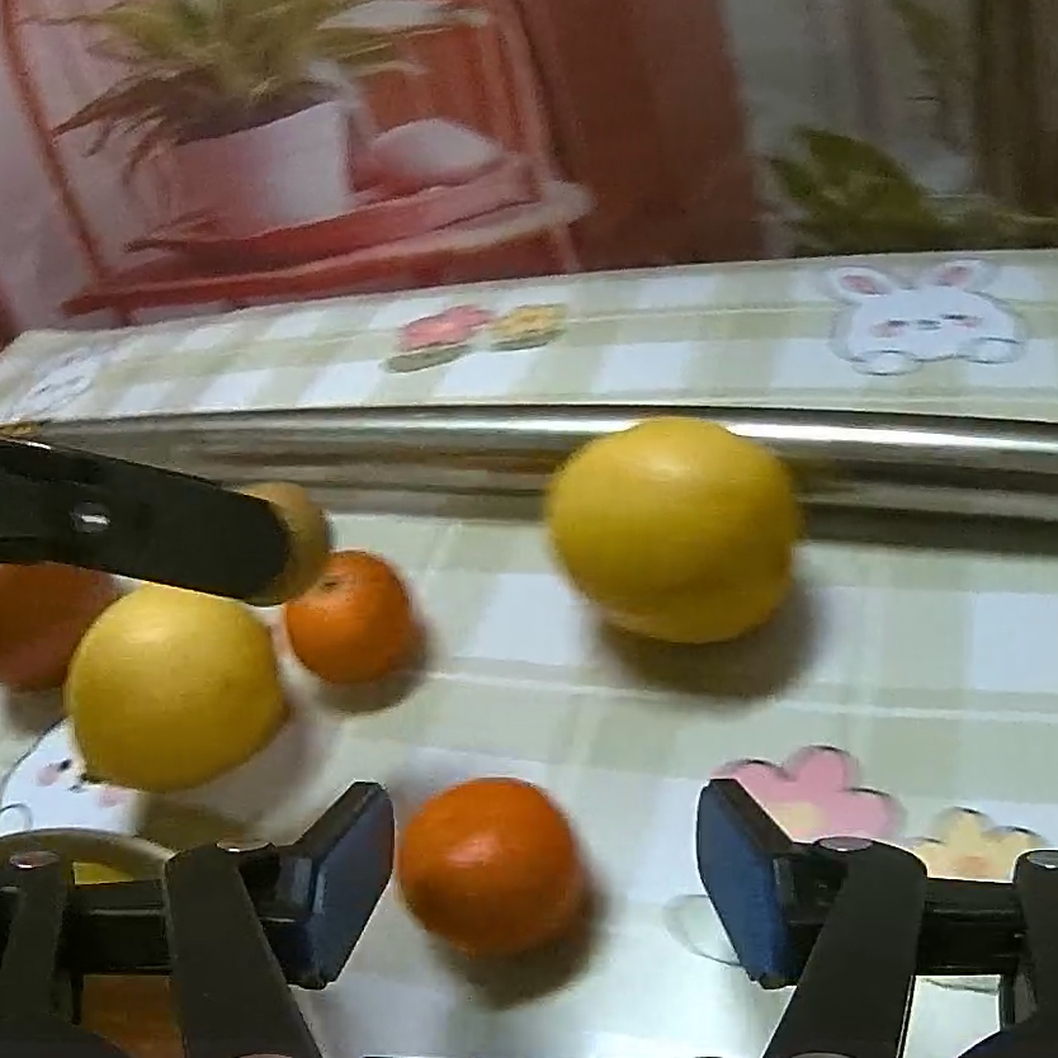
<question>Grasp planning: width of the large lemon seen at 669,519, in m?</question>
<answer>Looks like 0.060 metres.</answer>
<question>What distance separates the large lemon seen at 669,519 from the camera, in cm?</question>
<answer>The large lemon seen at 669,519 sits about 20.9 centimetres away.</answer>
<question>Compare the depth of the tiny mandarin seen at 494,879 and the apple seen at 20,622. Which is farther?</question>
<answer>The apple lies farther out.</answer>
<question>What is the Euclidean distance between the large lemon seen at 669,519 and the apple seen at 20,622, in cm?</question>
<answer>20.8 centimetres or so.</answer>
